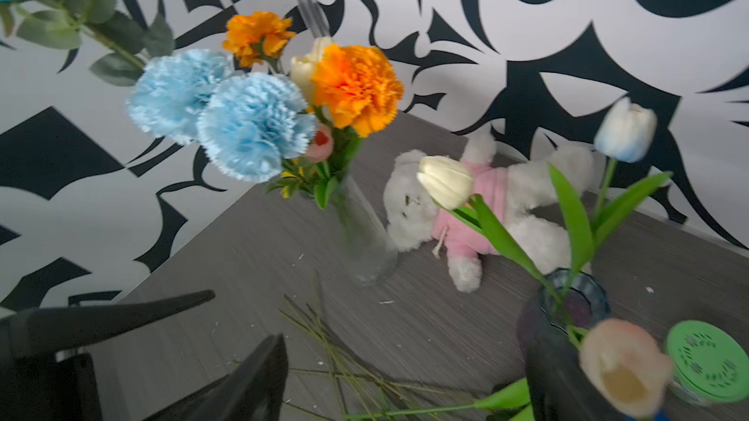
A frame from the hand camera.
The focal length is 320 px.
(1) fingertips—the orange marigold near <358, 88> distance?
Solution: 0.191m
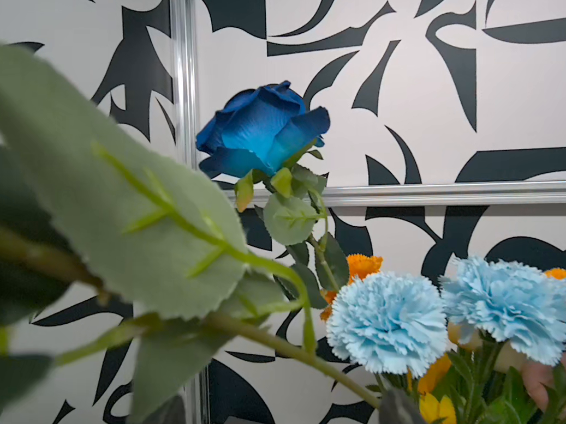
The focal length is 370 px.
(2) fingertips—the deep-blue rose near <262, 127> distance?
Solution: 0.138m
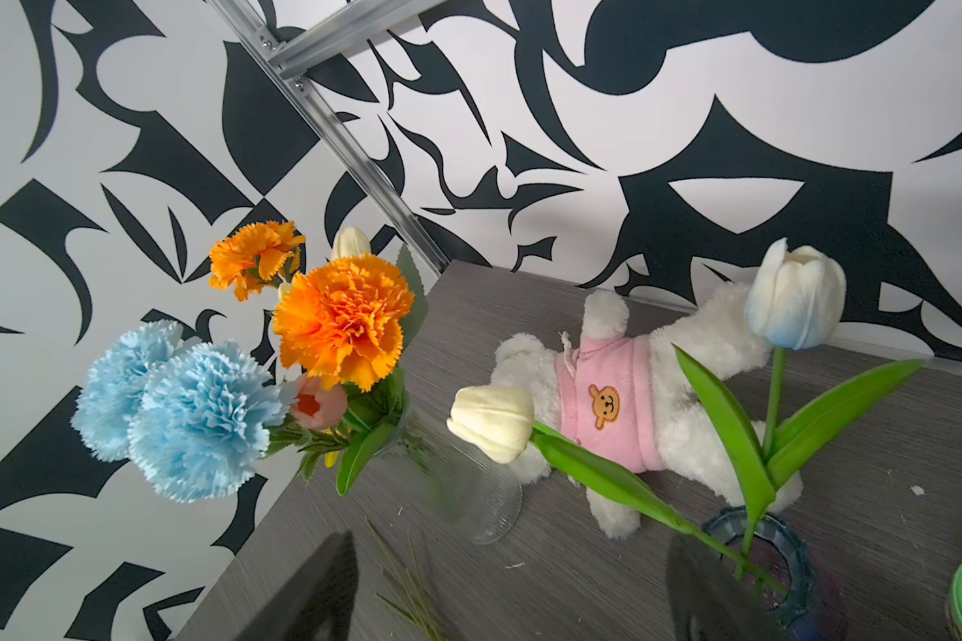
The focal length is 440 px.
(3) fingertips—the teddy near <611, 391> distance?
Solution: 0.331m
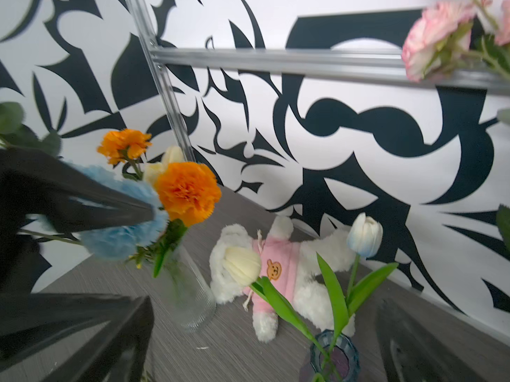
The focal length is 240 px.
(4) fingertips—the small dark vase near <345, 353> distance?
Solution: 0.282m
